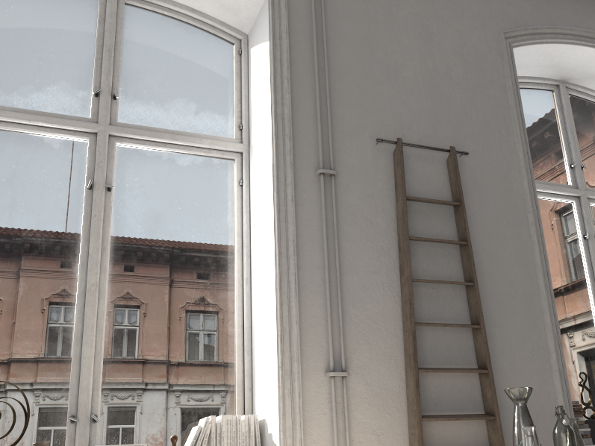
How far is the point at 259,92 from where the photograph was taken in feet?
13.7

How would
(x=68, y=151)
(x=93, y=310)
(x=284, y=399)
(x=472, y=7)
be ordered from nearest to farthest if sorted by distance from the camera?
(x=284, y=399), (x=93, y=310), (x=68, y=151), (x=472, y=7)

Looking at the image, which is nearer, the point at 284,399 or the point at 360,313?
the point at 284,399

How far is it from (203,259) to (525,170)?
2.19 m

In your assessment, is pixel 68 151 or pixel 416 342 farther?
pixel 68 151

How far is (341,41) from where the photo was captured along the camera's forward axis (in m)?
4.27

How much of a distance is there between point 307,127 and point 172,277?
118 cm

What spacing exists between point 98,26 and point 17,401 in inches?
92.8

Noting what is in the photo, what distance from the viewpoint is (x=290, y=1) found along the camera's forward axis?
4234mm

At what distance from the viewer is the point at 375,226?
3.87 metres

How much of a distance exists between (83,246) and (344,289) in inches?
57.9

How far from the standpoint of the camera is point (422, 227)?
398 centimetres

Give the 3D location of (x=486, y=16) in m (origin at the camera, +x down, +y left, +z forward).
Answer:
(-1.52, -1.38, 4.83)

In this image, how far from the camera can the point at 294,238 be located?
3.61 metres

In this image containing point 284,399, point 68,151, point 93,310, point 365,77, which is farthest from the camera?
point 365,77

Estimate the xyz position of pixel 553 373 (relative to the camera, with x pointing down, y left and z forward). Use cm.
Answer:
(91, -155, 393)

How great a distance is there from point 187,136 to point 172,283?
94cm

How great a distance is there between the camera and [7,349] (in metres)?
3.45

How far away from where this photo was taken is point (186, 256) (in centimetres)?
394

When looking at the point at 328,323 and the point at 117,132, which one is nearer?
the point at 328,323

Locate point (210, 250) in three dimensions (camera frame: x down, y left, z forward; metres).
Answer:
(0.17, 0.52, 4.01)

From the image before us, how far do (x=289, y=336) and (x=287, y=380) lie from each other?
0.23 m

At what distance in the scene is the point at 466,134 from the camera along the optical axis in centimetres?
436
